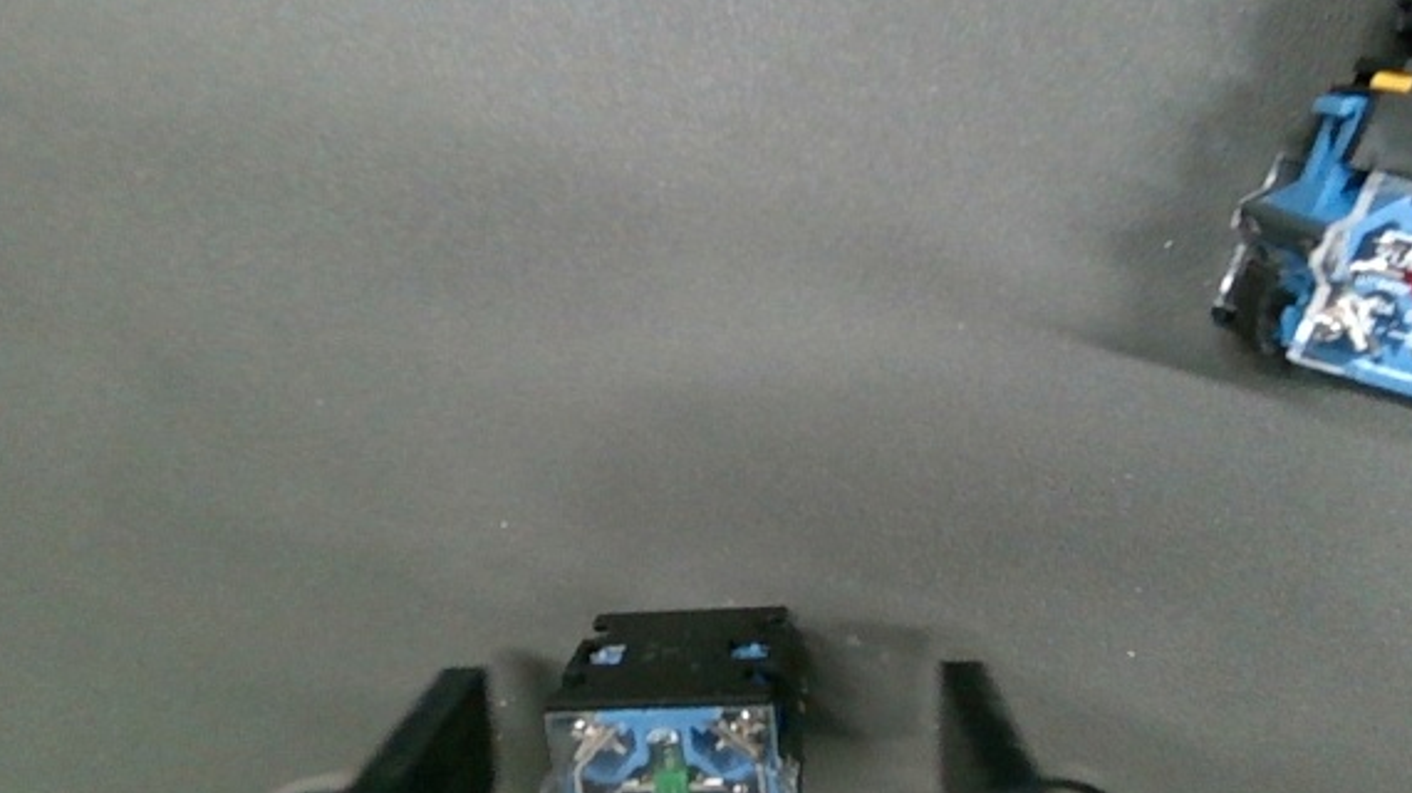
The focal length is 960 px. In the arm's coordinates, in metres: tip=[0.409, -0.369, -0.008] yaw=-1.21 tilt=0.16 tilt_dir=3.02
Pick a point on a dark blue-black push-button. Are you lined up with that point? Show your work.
Dark blue-black push-button: pixel (675, 779)
Going straight down, the gripper lands at: (717, 743)
Gap right in the picture ≈ -0.002 m
Gap up in the picture ≈ 0.011 m (as if seen from straight overhead; perspective puts the point's pixel below the landing spot)
Picture right, in the arm's axes = (cos(yaw), sin(yaw)) = (cos(-1.21), sin(-1.21)) = (0.353, -0.936)
Picture up, in the arm's axes = (-sin(yaw), cos(yaw)) = (0.936, 0.353)
Move = gap right · picture right + gap up · picture up = -0.002 · (0.353, -0.936) + 0.011 · (0.936, 0.353) = (0.010, 0.006) m
Target = tip + move = (0.409, -0.369) + (0.010, 0.006) = (0.419, -0.363) m
Length of the move = √(0.010² + 0.006²) = 0.012 m
Lined up (within 0.02 m)? 0.012 < 0.02, so yes
